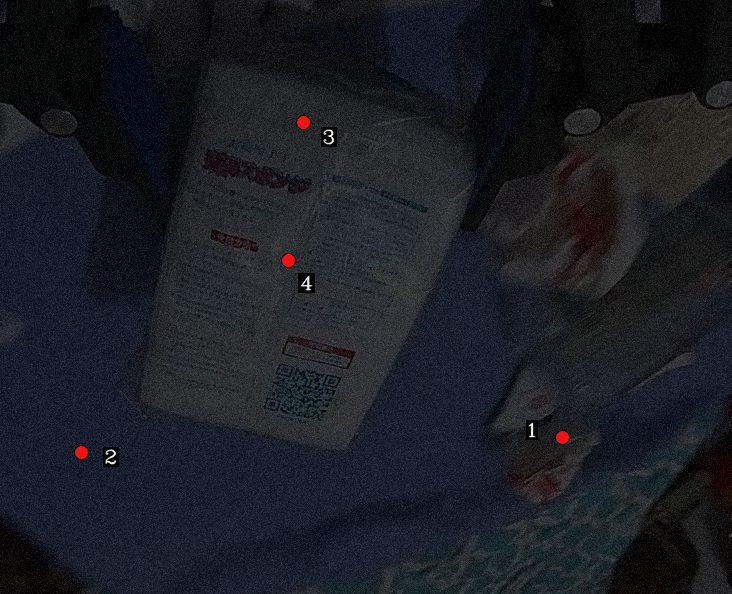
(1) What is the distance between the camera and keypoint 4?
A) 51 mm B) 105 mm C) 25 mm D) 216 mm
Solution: B)
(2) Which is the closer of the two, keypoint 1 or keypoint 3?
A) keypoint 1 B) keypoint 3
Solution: B)
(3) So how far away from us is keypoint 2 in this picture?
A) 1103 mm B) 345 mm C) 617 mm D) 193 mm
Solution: D)
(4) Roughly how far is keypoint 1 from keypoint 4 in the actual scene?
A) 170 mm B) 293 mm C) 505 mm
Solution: B)
